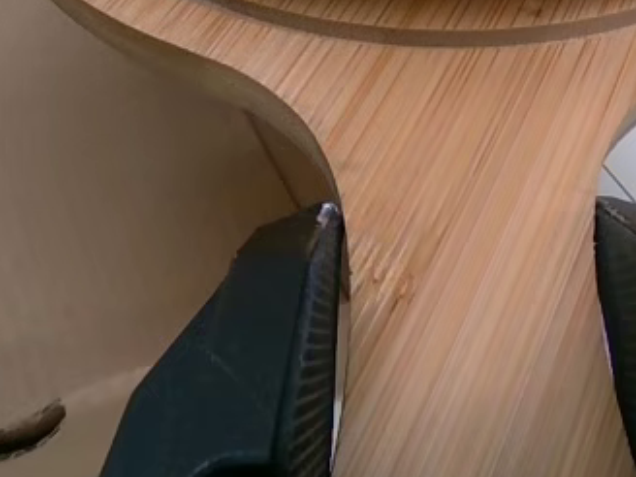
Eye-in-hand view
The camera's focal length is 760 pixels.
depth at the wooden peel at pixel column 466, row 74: 0.108 m.
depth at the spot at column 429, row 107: 0.106 m.
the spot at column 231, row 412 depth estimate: 0.064 m.
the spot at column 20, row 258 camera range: 0.201 m.
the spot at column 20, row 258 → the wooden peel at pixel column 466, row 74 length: 0.136 m.
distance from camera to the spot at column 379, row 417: 0.086 m.
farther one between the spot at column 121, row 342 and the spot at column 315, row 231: The spot at column 121, row 342.
